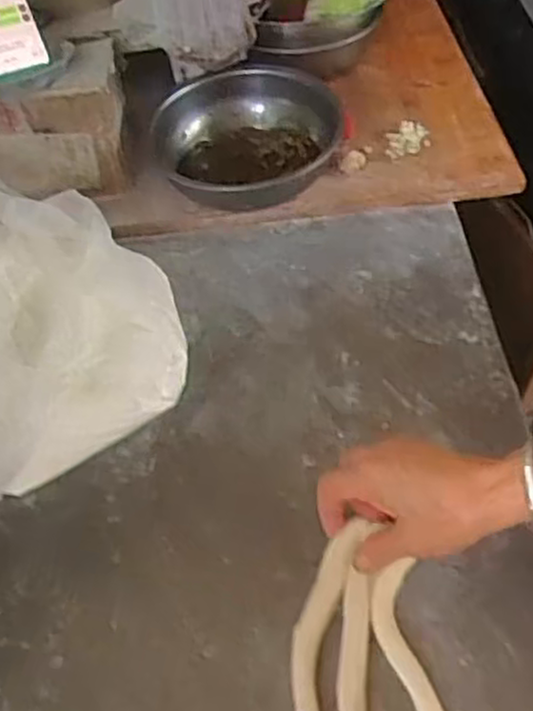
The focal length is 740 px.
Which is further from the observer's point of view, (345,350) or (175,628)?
(345,350)

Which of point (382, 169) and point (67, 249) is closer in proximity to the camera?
point (67, 249)

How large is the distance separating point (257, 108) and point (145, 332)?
35.4 cm

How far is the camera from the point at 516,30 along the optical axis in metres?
1.186

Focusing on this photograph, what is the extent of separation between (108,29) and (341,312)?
1.413 ft

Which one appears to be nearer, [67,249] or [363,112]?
[67,249]

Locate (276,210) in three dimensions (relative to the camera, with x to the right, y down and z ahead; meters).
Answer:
(0.011, -0.165, 0.837)

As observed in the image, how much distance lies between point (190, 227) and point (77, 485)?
0.336m

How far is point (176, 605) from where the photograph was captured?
56.9 centimetres

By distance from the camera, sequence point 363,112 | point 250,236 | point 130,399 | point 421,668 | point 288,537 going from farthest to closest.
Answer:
point 363,112, point 250,236, point 130,399, point 288,537, point 421,668

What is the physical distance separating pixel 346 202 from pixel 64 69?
13.30 inches

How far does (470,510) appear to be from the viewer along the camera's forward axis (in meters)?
0.476

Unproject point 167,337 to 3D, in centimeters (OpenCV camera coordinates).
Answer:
(-9.3, -1.8, 70.1)

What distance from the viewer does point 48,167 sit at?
82.5 centimetres

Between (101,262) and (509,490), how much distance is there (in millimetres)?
463

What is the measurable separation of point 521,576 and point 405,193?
452 mm

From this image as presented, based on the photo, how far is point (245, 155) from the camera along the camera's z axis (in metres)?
0.893

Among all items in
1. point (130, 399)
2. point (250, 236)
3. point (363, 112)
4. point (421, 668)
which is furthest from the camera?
point (363, 112)

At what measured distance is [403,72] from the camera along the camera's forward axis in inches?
39.38

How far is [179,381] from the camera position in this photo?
26.89 inches

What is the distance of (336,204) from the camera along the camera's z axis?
841mm

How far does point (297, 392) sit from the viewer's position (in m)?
0.687

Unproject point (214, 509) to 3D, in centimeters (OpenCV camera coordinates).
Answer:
(-4.2, 12.5, 61.7)
